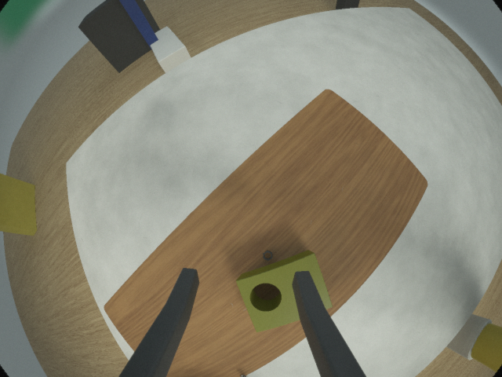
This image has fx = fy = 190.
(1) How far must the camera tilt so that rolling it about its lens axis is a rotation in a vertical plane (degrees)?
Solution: ~75°
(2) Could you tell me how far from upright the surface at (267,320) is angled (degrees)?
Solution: ~90°
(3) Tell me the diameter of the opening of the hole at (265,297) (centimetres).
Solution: ~2.9 cm
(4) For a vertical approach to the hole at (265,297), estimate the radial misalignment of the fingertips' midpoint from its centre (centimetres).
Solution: ~3.2 cm
